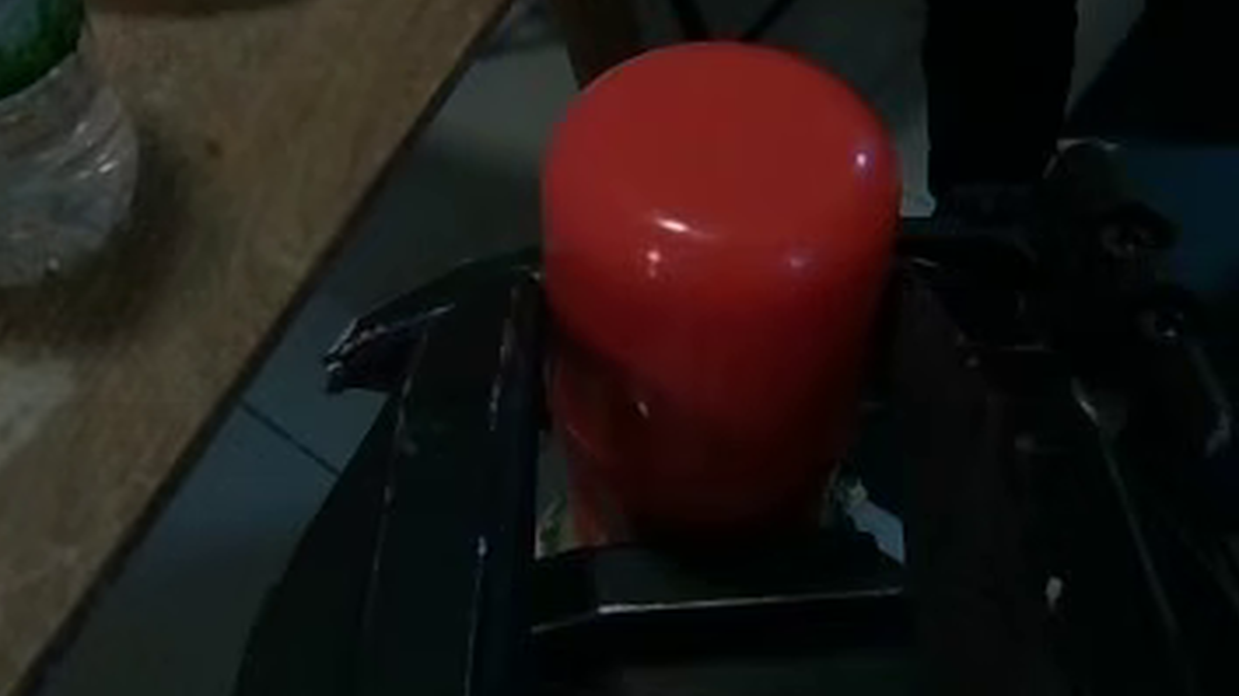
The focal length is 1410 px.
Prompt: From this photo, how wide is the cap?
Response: 0.025 m

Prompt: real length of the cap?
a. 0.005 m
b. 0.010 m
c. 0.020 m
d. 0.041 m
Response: d

